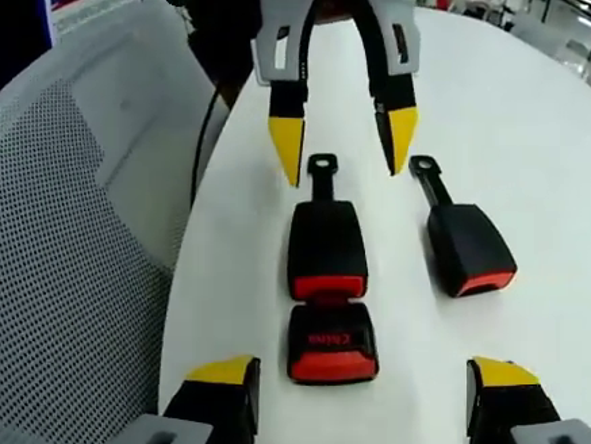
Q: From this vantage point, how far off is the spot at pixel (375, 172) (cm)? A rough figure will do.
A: 27 cm
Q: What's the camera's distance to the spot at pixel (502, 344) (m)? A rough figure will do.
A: 0.15 m
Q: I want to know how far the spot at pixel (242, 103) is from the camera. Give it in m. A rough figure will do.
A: 0.38 m
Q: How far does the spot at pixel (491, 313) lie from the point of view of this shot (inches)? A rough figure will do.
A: 7 in
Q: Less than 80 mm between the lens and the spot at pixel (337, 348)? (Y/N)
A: N
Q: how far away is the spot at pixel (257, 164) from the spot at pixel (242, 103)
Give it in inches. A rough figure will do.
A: 6 in
